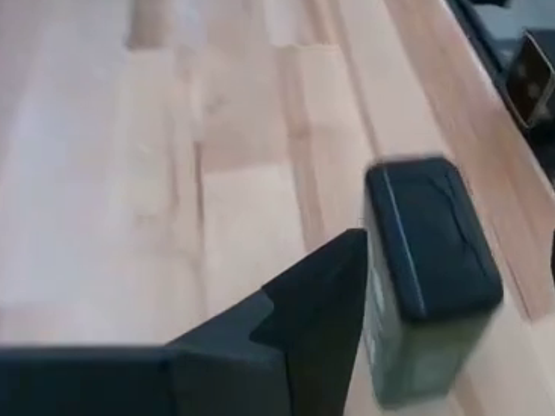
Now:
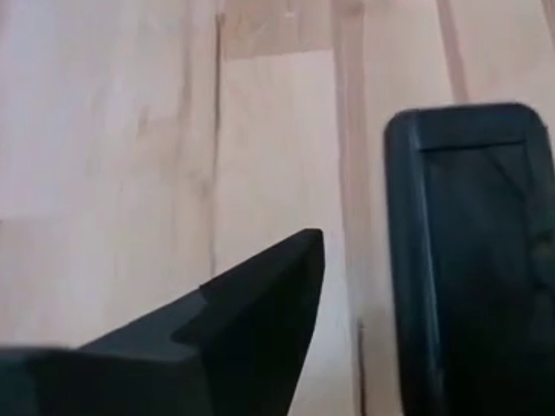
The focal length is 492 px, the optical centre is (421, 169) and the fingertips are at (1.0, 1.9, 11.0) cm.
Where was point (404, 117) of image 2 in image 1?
[377, 167]
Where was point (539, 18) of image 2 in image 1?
[436, 137]
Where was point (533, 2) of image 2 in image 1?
[431, 126]
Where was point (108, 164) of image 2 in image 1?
[109, 252]
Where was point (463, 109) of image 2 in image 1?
[410, 162]
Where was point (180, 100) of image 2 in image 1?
[169, 199]
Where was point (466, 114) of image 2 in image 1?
[412, 164]
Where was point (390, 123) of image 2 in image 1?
[369, 172]
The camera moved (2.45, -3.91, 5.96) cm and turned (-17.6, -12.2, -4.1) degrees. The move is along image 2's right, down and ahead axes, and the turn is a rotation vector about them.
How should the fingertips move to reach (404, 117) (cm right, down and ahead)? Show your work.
Match in image 1: (377, 167)
Lens distortion: small
With the camera's turn undone = (377, 167) rotated by (17.6, 12.2, 4.1) degrees = (489, 10)
Shift in y = 10 - 117 = -107 px
Pixels from centre = 10 - 169 = -159 px
Depth = (focal length · move down - pixels from centre · move ahead) / shift = (492 · (-3.91) - (-159) · 5.96) / (-107) = (-1923.72 - (-947.64)) / (-107) = -976.08 / (-107) = 9.1 cm
Right of the camera = (x - centre x) · depth / focal length = (404 - 421) · 9.1 / 492 = -0.3 cm
Down from the camera = (y - centre y) · depth / focal length = (117 - 169) · 9.1 / 492 = -1.0 cm
Offset = (right, down, depth) - fingertips = (-0.3, -1.0, 9.1) - (1.0, 1.9, 11.0) = (-1.3, -2.9, -1.9) cm
Would the fingertips close on that exact spot? no
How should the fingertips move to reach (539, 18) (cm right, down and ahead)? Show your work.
Match in image 1: (436, 137)
Lens distortion: small
With the camera's turn undone = (436, 137) rotated by (17.6, 12.2, 4.1) degrees = (557, -22)
Shift in y = -22 - 18 = -40 px
Pixels from centre = -22 - 169 = -191 px
Depth = (focal length · move down - pixels from centre · move ahead) / shift = (492 · (-3.91) - (-191) · 5.96) / (-40) = (-1923.72 - (-1138.36)) / (-40) = -785.36 / (-40) = 19.6 cm
Right of the camera = (x - centre x) · depth / focal length = (539 - 421) · 19.6 / 492 = 4.7 cm
Down from the camera = (y - centre y) · depth / focal length = (18 - 169) · 19.6 / 492 = -6.0 cm
Offset = (right, down, depth) - fingertips = (4.7, -6.0, 19.6) - (1.0, 1.9, 11.0) = (3.7, -7.9, 8.6) cm
Would the fingertips close on that exact spot? no
